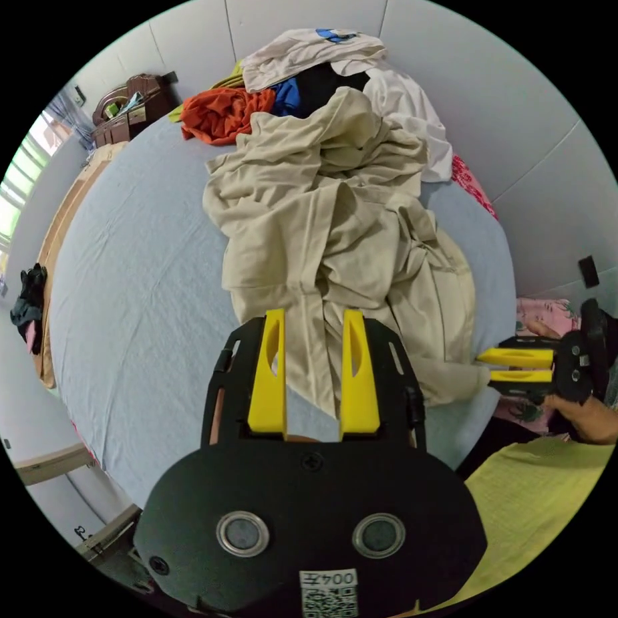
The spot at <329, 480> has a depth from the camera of 3.9 centimeters.
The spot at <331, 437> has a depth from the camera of 22.8 centimeters.
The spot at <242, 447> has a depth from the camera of 4.7 centimeters.
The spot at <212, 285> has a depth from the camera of 26.4 centimeters.
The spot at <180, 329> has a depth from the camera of 25.4 centimeters.
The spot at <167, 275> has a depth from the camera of 26.8 centimeters.
